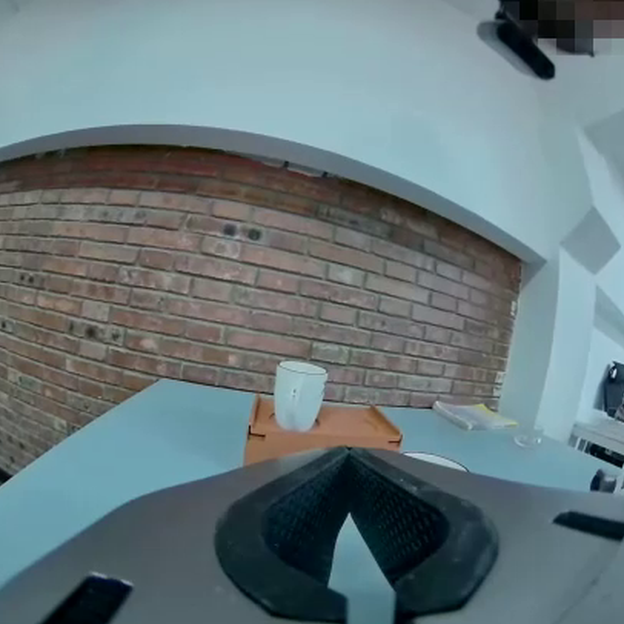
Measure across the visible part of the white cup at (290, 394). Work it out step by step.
Physical size: about 6.7 cm
Edge pixels: (274, 392), (321, 399)
Apparent size = sqrt((321 - 274)^2 + (399 - 392)^2) = 48 px
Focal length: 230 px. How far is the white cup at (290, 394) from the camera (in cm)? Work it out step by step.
Distance = focal length * physical size / apparent size = 230 * 6.7 / 48 = 32.1 cm
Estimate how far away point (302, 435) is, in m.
0.310
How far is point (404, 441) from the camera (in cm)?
49.0
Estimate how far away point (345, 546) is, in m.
0.203
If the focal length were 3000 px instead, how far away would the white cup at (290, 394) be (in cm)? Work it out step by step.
Distance = focal length * physical size / apparent size = 3000 * 6.7 / 48 = 418.8 cm
